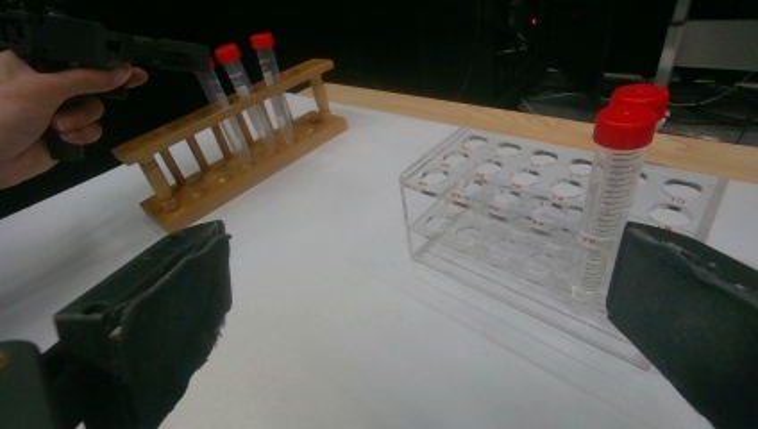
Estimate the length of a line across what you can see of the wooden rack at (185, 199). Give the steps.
Actual span ≈ 21.4 cm
Edges: (153, 185), (328, 105)
Span in the image = √((328 - 153)² + (185 - 105)²) = 192 px
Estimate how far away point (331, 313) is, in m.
0.261
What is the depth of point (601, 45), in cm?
139.3
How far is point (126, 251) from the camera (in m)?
0.360
